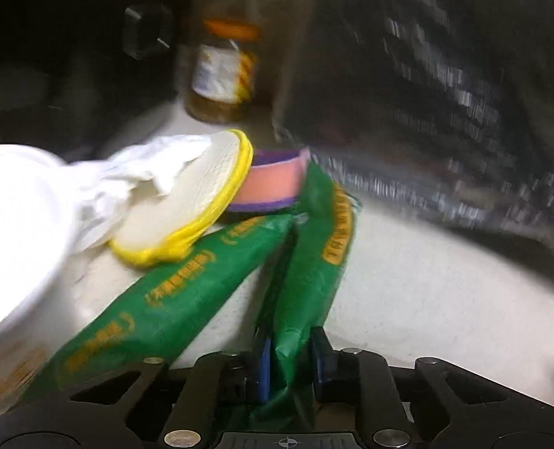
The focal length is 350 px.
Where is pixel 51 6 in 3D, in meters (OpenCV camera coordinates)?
(-0.137, -0.136, 0.150)

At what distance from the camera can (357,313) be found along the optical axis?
8.99 inches

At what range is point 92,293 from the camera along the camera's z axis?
0.635 ft

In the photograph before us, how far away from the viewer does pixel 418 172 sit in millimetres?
280

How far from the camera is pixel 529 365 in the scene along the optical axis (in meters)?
0.217

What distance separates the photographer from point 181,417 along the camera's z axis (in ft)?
0.213

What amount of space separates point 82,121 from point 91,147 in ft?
0.079

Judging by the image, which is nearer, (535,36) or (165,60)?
(535,36)

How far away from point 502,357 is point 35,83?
0.389 meters

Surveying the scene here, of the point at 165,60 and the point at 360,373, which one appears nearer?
the point at 360,373

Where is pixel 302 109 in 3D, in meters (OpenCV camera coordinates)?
(0.021, -0.097, 0.286)

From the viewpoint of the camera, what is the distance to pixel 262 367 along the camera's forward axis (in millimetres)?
97

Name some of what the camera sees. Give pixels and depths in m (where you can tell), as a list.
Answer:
- orange lid [232,30]: 0.323 m
- green wrapper [309,279]

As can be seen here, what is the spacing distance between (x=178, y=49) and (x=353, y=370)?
308mm

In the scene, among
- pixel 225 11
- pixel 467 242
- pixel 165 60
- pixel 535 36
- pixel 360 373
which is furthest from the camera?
pixel 225 11

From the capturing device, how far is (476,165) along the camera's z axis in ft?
0.839

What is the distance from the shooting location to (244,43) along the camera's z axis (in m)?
0.332

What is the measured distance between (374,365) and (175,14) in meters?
0.297
